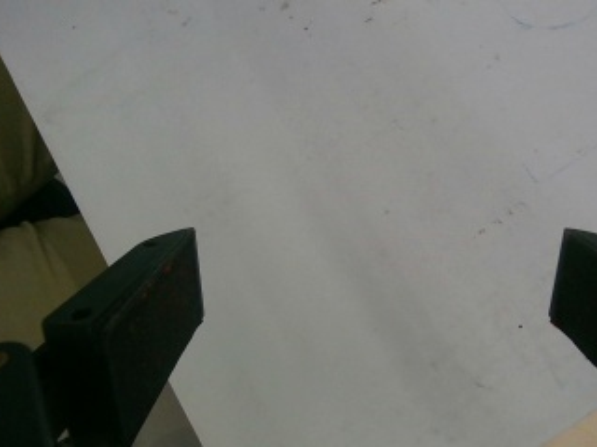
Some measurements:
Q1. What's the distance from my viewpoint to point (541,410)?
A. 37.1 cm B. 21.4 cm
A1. B

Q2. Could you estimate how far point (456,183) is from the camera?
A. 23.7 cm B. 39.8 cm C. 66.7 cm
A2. A

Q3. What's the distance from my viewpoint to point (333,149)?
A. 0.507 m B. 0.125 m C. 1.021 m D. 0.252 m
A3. D

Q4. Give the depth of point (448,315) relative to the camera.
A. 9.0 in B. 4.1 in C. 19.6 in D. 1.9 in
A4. A

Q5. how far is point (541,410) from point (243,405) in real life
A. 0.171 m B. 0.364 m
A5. A

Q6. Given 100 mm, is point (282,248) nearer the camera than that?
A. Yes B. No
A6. B

